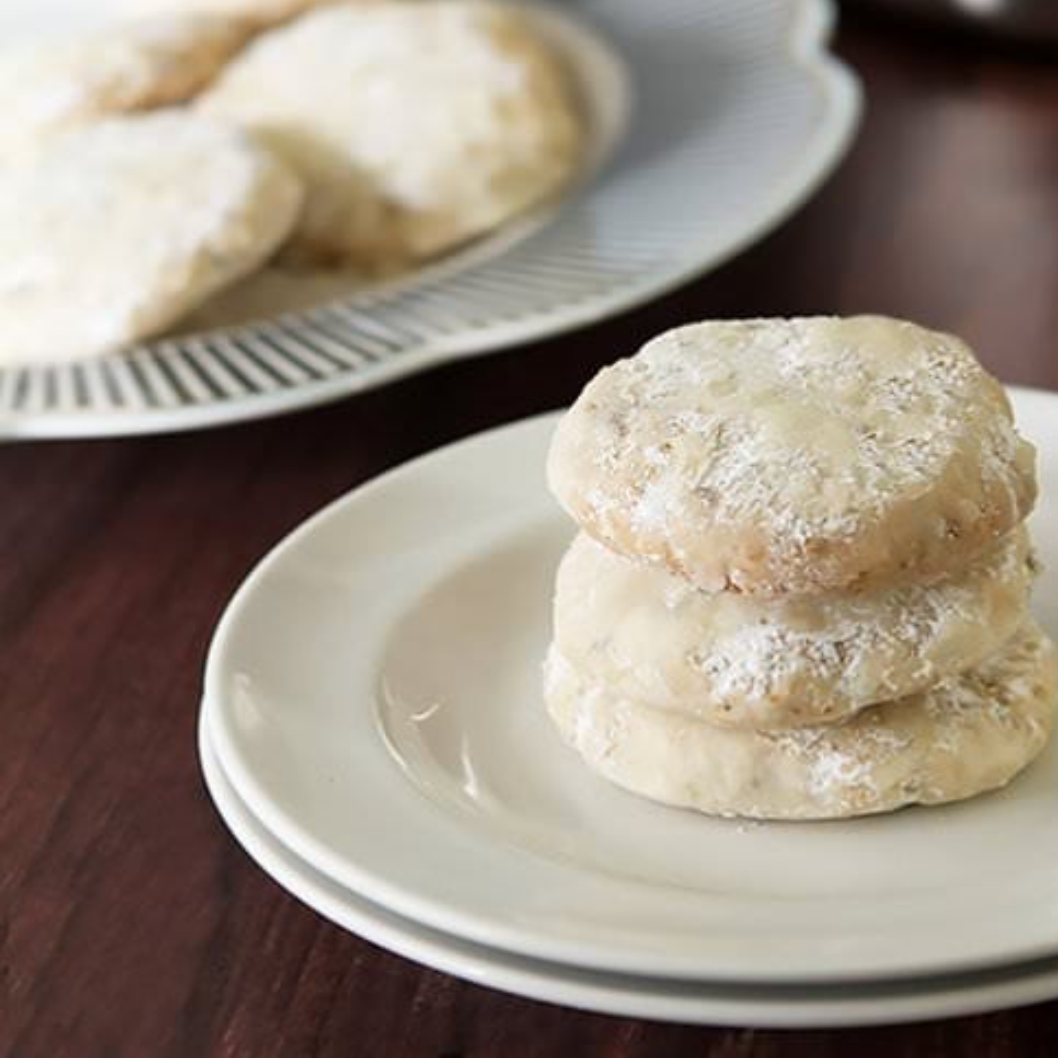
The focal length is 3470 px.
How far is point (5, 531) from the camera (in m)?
0.54
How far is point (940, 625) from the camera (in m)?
0.41
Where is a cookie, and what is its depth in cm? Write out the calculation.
Pixel: (824, 756)
Edges: (583, 756), (1052, 726)
Size in pixels = √((1052 − 583)² + (756 − 726)²) = 470 px
Physical size ≈ 5.7 cm
Depth = focal length × physical size ÷ size in pixels = 3470 × 5.7 ÷ 470 = 42.1 cm
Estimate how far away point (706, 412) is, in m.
0.42
